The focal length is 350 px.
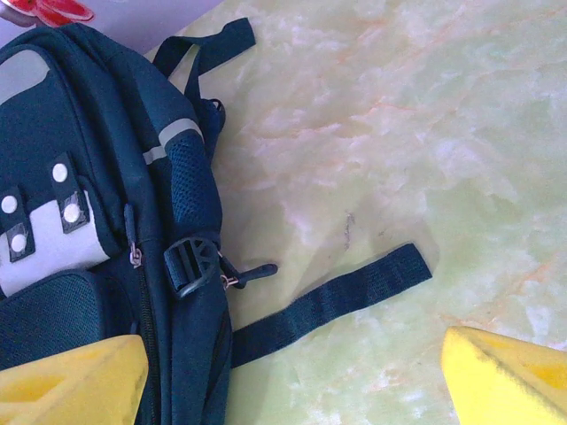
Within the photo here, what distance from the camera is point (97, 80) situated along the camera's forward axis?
0.838 feet

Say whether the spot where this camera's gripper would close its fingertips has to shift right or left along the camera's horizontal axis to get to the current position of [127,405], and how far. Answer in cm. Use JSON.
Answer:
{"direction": "left", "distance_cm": 4.1}

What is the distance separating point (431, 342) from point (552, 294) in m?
0.068

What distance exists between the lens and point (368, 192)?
0.795 ft

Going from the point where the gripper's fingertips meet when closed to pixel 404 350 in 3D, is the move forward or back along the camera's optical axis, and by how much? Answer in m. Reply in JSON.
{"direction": "forward", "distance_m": 0.111}

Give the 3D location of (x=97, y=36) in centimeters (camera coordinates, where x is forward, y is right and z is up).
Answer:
(27.2, -15.0, 14.0)

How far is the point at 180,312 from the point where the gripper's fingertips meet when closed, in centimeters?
13.8

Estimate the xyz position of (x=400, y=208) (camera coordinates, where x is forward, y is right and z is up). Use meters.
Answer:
(0.230, 0.077, 0.003)

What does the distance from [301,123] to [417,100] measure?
90 millimetres

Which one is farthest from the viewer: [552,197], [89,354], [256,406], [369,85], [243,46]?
[243,46]

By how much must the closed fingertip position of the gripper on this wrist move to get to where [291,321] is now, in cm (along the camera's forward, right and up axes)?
(14.4, 0.2, -3.8)

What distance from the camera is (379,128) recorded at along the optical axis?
25.3 centimetres

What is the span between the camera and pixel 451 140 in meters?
0.229

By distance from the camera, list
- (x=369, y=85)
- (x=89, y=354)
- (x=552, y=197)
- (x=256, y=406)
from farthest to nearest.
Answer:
(x=369, y=85) → (x=256, y=406) → (x=552, y=197) → (x=89, y=354)

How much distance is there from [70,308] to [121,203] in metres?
0.078

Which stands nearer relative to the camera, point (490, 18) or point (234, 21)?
point (490, 18)

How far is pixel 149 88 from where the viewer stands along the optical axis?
0.257 m

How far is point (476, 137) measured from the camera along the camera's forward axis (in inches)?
8.76

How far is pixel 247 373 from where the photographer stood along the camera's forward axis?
0.790 ft

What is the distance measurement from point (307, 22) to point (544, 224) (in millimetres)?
252

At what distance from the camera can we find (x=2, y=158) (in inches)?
11.01

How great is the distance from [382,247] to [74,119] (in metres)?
0.240

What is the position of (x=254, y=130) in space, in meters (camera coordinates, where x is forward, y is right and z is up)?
(0.303, -0.027, 0.072)

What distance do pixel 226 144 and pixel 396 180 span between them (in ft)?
0.509

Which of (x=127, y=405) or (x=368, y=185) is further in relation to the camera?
(x=368, y=185)

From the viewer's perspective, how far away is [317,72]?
0.961 feet

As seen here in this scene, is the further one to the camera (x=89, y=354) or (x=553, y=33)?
(x=553, y=33)
